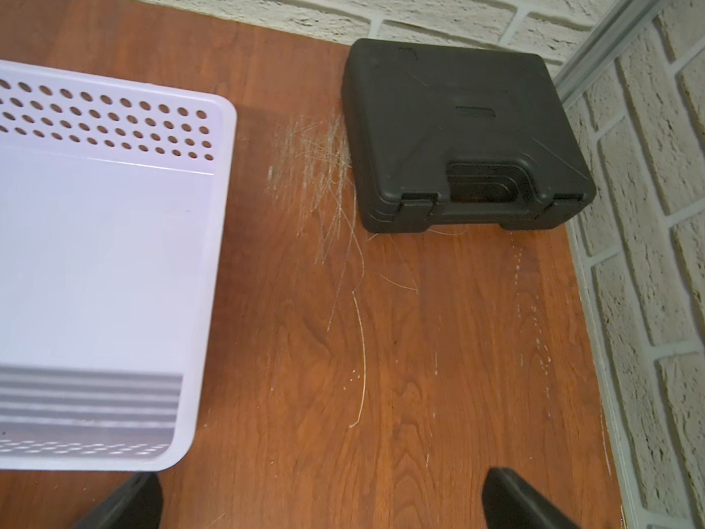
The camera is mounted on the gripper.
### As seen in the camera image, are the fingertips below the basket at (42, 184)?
Yes.

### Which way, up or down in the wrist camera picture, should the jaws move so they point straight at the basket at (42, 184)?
Up, as the camera sees it.

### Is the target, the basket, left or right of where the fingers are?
Left, that's it.

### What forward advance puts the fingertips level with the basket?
24.7 cm along the approach axis.

